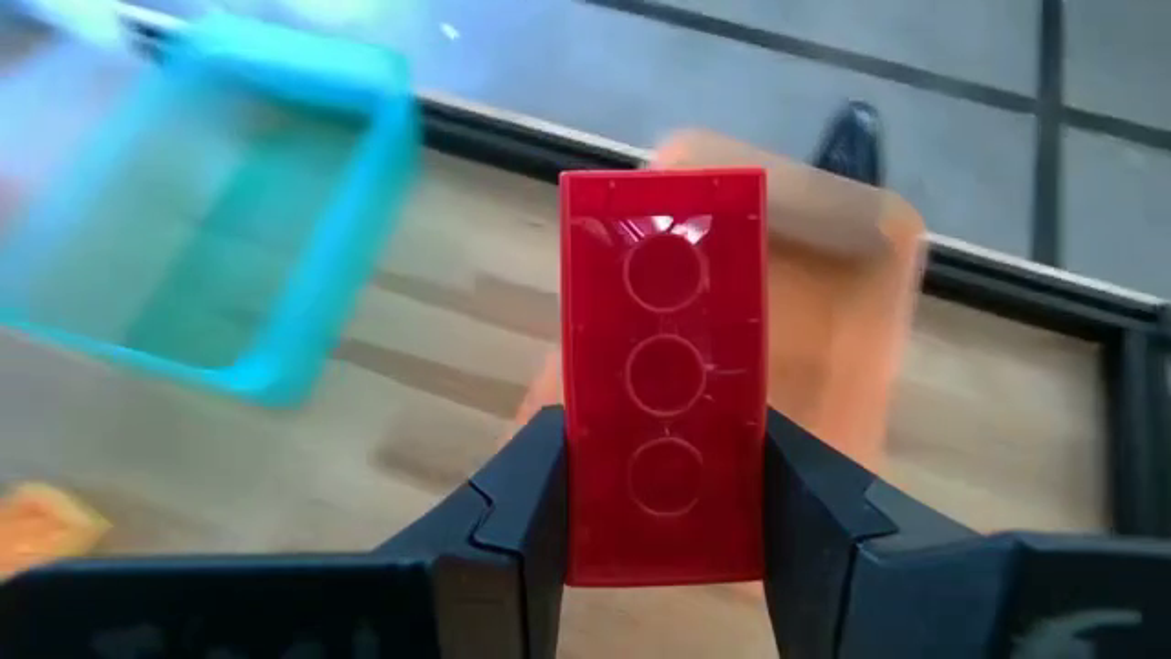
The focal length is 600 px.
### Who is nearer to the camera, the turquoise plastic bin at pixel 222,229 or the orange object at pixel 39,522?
orange object

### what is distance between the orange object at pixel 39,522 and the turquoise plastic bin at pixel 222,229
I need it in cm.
16.6

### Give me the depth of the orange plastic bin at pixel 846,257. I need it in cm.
29.9

